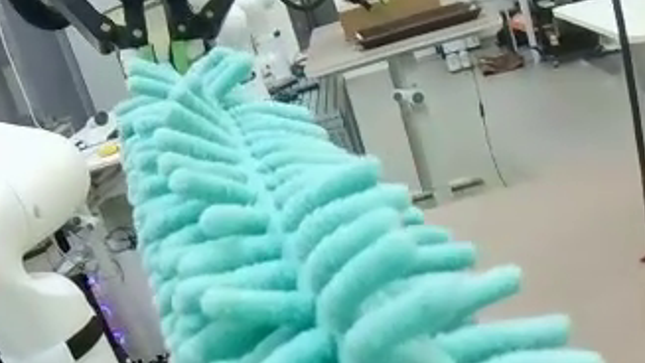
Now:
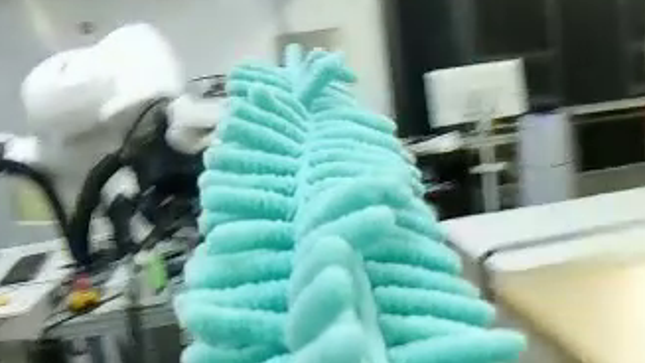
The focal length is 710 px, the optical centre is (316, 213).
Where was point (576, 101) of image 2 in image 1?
out of view
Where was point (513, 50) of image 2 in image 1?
out of view
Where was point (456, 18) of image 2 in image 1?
out of view
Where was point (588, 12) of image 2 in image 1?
out of view
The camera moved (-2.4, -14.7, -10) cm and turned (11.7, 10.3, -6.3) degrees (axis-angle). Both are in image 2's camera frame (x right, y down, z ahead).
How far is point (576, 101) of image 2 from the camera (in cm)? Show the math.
In image 1: out of view, so can't triangulate
Estimated depth ≈ 664.6 cm
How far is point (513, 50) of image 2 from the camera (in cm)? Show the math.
In image 1: out of view, so can't triangulate
Estimated depth ≈ 651.5 cm
